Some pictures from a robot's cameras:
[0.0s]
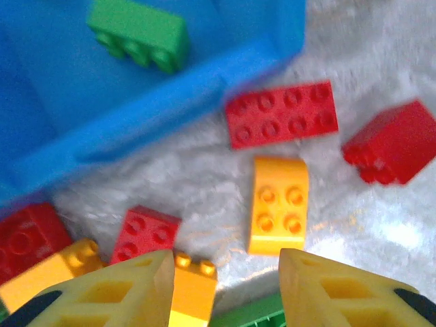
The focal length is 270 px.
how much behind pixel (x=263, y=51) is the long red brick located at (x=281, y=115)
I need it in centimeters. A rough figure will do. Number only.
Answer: 4
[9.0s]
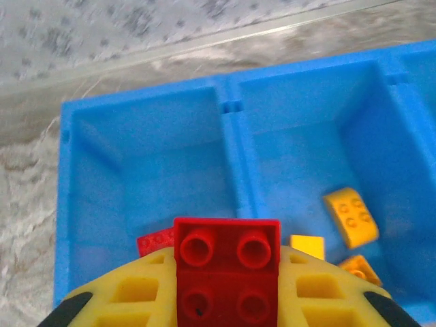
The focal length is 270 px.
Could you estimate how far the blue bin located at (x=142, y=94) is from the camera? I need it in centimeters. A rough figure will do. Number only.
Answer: 24
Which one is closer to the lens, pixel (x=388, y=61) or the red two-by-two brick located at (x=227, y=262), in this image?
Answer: red two-by-two brick located at (x=227, y=262)
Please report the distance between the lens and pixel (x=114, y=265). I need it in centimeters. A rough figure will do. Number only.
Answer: 26
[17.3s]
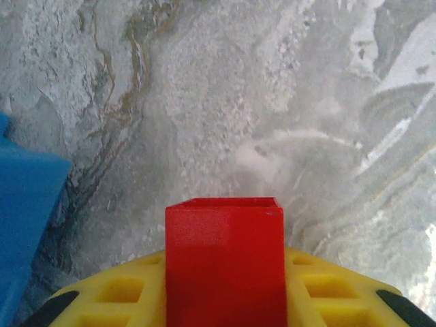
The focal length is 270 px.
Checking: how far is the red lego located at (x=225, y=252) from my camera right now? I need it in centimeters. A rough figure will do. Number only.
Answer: 6
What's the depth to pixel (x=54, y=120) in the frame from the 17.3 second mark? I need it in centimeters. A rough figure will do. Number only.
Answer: 12
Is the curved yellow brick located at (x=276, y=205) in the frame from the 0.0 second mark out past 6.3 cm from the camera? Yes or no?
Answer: Yes
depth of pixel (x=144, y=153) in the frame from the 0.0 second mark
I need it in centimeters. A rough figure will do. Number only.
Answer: 17
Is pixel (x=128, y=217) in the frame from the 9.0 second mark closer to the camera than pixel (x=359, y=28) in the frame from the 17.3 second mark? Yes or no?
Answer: No
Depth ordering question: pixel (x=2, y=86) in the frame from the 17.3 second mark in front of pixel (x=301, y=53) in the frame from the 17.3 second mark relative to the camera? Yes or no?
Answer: No
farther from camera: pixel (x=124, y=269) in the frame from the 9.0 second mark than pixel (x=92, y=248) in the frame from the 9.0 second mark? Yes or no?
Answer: No
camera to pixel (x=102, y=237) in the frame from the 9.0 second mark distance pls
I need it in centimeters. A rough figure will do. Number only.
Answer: 25
